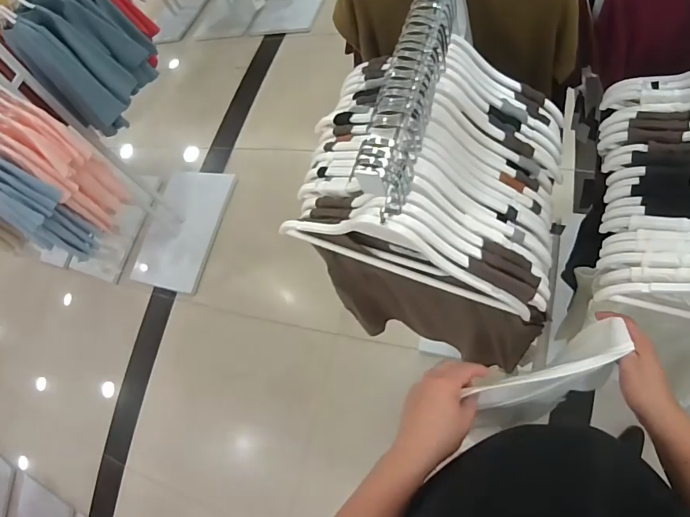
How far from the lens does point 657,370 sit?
1.511ft

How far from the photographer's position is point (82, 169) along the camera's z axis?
1.46 meters

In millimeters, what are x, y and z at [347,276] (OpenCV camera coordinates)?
(4, 32, 857)

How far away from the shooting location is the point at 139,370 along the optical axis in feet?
7.07

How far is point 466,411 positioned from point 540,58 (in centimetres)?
59.7

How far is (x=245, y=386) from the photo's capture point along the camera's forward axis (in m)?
1.95

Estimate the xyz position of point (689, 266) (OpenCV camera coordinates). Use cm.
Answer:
(41.1, 1.4, 47.4)

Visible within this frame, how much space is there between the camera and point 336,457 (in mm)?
1665

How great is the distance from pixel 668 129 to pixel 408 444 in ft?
1.78

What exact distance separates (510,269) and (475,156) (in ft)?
0.50

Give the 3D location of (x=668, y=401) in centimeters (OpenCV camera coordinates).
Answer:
(35.4, 16.2, 43.2)

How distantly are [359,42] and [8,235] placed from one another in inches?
67.39

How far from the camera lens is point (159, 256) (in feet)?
7.65

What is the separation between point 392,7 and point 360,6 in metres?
0.06

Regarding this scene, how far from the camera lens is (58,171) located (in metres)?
1.34

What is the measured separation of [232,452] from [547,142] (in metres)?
1.65

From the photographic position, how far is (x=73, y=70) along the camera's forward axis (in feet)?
4.55

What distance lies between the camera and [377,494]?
0.46 m
